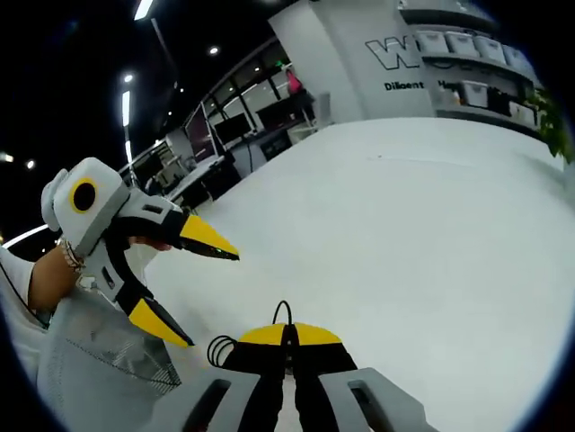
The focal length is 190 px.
Which is further into the scene, pixel (162,283) or pixel (314,319)?
(A) pixel (314,319) (B) pixel (162,283)
Answer:
B
From this vantage point, how far off is pixel (392,227)?
(A) 12.2 cm (B) 23.5 cm
Answer:
B
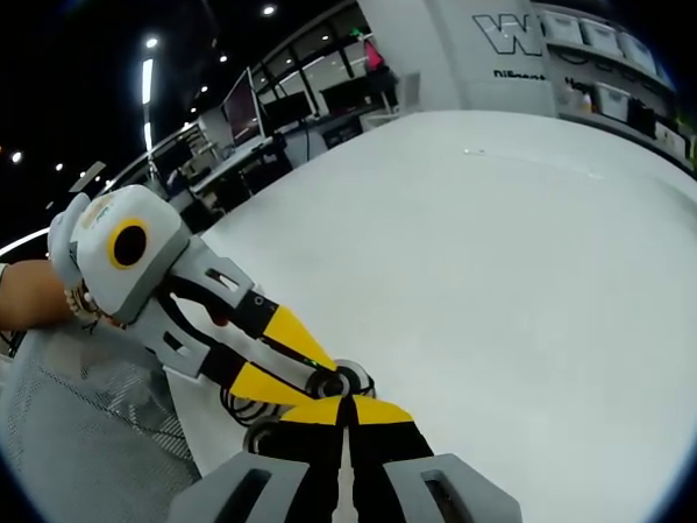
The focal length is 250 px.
Which is further into the scene, pixel (482,447) or pixel (365,256)?
(A) pixel (482,447) (B) pixel (365,256)
Answer:
B
From this vantage point, how far off is pixel (445,75)?
(A) 58.5 cm (B) 140.2 cm (C) 217.2 cm (D) 90.5 cm
Answer:
B
